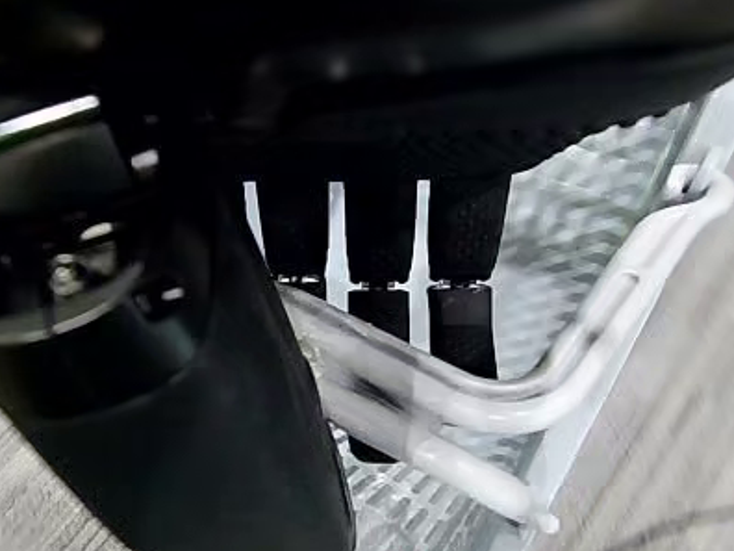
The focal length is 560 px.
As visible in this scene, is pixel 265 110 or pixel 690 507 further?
pixel 690 507

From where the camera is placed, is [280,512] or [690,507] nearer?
[280,512]

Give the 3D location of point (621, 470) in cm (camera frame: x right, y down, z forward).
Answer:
(28.4, 21.8, 61.6)

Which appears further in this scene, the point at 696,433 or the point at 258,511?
the point at 696,433

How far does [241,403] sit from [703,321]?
768 millimetres

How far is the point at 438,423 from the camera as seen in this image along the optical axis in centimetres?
11.9

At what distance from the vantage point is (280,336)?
0.066m

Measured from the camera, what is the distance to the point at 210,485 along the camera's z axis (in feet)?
0.205

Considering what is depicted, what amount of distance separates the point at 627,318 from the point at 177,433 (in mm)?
156

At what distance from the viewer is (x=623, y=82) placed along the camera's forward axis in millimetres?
59

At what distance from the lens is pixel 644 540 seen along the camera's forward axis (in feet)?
1.925

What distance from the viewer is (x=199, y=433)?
5.8cm

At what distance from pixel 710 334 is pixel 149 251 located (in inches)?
30.63

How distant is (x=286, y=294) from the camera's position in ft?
0.383

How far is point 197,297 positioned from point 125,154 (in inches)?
0.58

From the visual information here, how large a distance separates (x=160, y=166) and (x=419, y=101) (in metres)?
0.026

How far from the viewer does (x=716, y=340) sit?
2.271ft

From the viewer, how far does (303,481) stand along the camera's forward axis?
70 millimetres

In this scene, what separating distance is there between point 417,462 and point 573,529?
56.1cm

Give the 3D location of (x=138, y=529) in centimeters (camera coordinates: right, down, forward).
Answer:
(-2.8, 3.0, 6.2)

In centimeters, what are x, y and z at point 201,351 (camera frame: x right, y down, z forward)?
(-1.7, 0.8, 5.6)
